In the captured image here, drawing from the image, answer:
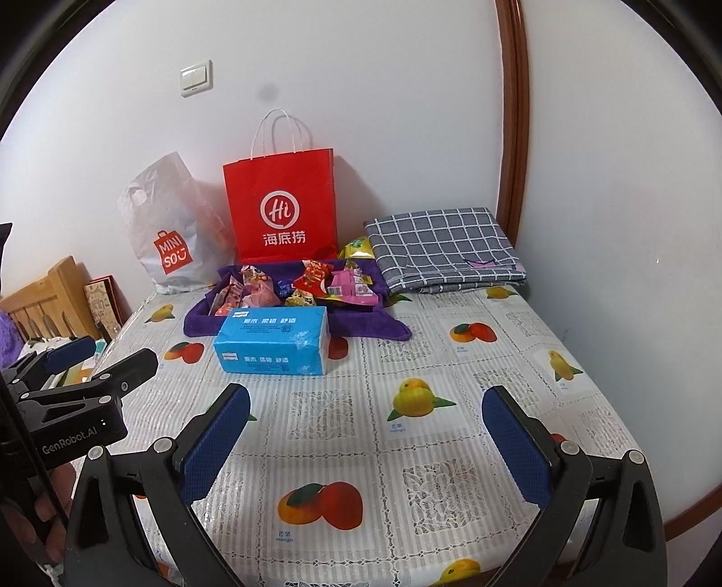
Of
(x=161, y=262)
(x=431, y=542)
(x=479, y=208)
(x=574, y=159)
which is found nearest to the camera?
(x=431, y=542)

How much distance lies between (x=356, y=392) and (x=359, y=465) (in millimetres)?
103

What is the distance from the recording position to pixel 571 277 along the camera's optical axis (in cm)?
49.9

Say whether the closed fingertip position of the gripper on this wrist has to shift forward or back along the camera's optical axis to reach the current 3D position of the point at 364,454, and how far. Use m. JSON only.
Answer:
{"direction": "forward", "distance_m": 0.139}

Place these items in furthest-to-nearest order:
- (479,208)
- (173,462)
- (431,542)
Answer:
(479,208), (431,542), (173,462)

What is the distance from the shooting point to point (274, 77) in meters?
0.451

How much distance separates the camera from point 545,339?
0.403 meters

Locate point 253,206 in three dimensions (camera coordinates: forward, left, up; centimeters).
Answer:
(52.2, 23.7, 21.1)

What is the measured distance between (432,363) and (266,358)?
23.0cm

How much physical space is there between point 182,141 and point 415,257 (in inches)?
25.78

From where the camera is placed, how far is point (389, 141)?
0.579m

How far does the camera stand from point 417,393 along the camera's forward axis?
1.113 ft

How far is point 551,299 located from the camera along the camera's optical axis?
578 millimetres

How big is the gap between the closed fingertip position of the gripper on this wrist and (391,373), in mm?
249

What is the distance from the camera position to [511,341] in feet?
1.344

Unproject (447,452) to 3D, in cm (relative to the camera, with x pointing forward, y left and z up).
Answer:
(26.5, -8.8, -15.8)

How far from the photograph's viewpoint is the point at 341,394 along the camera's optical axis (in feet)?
1.121

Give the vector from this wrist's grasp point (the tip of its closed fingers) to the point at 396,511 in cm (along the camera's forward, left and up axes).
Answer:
(8.4, -2.8, -15.8)

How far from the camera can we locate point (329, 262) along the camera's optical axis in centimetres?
59.2

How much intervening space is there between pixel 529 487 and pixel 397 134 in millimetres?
693

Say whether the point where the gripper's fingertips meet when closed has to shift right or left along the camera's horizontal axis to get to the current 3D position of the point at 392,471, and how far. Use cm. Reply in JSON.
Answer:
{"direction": "right", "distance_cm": 2.6}

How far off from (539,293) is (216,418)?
74.6 centimetres

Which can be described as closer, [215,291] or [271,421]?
[271,421]

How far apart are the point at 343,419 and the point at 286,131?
60.7 centimetres

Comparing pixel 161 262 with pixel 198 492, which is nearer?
pixel 198 492

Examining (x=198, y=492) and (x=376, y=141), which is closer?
(x=198, y=492)

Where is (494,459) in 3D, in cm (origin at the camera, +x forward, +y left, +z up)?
(24.9, -14.0, -16.7)
